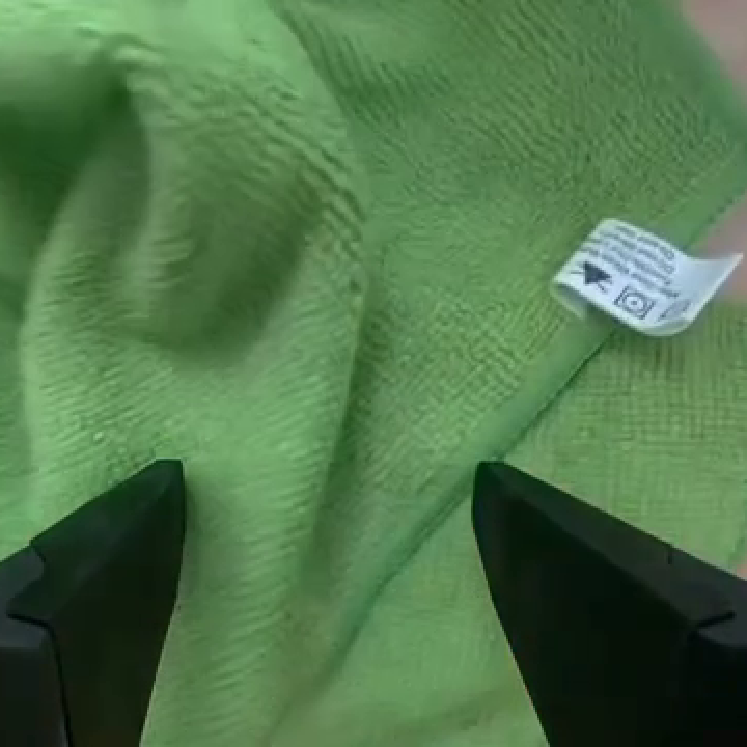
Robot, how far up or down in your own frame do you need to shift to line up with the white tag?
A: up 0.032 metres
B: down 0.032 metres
A
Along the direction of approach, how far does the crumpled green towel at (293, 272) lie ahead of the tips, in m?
0.007 metres.
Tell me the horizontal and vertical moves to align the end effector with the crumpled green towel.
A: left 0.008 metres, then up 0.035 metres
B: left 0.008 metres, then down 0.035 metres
A
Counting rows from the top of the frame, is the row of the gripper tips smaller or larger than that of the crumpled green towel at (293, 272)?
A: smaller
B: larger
B
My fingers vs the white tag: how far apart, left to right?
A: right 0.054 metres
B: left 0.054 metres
A
